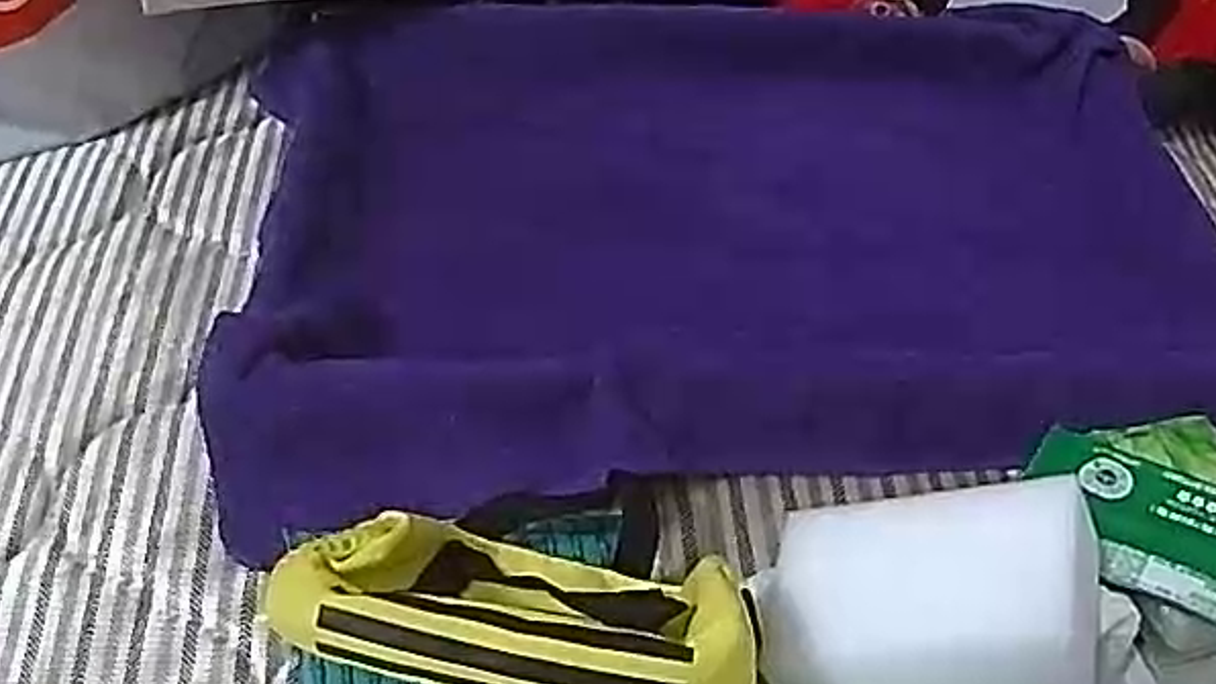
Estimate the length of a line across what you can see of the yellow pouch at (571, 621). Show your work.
True size ≈ 10.4 cm
Opposite edges: (290, 553), (756, 666)
Apparent size = √((756 − 290)² + (666 − 553)²) = 480 px
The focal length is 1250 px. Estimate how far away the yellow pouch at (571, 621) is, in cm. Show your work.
Distance = focal length × true size / apparent size = 1250 × 10.4 / 480 = 27.1 cm
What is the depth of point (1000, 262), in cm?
45.6
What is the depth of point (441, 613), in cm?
25.5
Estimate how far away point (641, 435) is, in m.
0.348
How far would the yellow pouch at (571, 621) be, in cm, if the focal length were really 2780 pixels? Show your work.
Distance = focal length × true size / apparent size = 2780 × 10.4 / 480 = 60.2 cm
